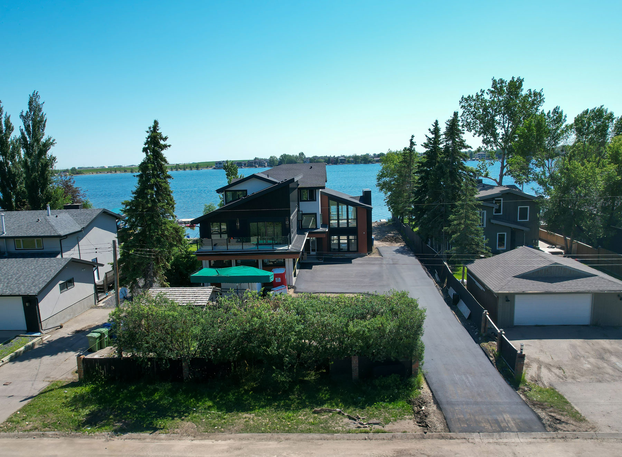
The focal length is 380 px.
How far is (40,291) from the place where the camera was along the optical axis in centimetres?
1938

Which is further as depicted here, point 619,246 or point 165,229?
point 619,246

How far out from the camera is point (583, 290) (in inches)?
726

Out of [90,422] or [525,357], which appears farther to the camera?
[525,357]

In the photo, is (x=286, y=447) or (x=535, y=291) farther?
(x=535, y=291)

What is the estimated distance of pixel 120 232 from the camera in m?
21.9

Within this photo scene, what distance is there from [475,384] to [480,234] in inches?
679

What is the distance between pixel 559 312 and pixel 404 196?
2879cm

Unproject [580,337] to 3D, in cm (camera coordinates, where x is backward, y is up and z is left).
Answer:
(-1758, -505, -1246)

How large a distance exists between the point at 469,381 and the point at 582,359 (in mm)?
5765

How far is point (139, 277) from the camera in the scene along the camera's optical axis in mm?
21359

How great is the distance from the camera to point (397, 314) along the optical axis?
45.8 ft

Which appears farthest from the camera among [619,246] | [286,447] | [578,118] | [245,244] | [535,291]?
[578,118]

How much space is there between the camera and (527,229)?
3375cm

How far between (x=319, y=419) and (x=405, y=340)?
155 inches

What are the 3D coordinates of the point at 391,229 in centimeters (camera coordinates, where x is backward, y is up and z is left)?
(-4762, -13, -1011)

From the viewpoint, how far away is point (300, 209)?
3216 cm

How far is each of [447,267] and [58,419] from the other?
2281cm

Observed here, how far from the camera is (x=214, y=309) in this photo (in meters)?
14.9

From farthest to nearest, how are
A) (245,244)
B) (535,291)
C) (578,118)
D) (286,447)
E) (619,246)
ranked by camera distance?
(578,118)
(619,246)
(245,244)
(535,291)
(286,447)

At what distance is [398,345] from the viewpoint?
43.9 feet

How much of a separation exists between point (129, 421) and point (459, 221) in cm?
2405

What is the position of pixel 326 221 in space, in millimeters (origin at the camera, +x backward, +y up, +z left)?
(-33344, 637, -1349)
